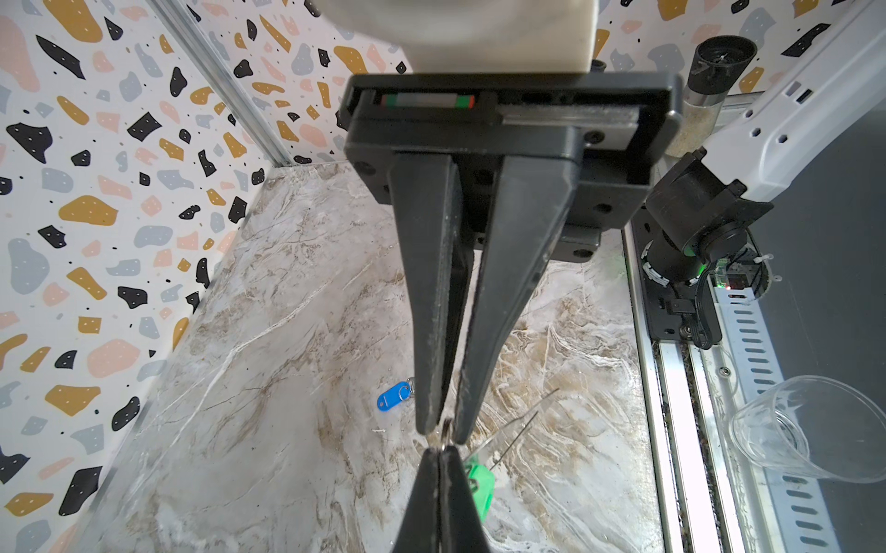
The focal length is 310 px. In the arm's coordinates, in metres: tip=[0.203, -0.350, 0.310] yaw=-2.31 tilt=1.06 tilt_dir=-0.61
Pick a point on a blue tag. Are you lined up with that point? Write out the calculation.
Blue tag: at (398, 394)
Going straight down, the gripper lands at: (494, 496)
Gap right in the image ≈ -0.114 m
Gap up in the image ≈ 0.109 m
Image right, in the arm's axes = (cos(yaw), sin(yaw)) = (cos(-2.31), sin(-2.31)) = (-0.674, -0.739)
Image up, in the arm's axes = (-sin(yaw), cos(yaw)) = (0.739, -0.674)
Move = gap right * image right + gap up * image up = -0.114 * (-0.674, -0.739) + 0.109 * (0.739, -0.674) = (0.157, 0.011) m
Goal = tip + move = (0.203, -0.350) + (0.157, 0.011) = (0.360, -0.339) m
Distance to move = sqrt(0.157^2 + 0.011^2) = 0.157 m
Lined up (within 0.02 m)? 0.157 >= 0.02, so no
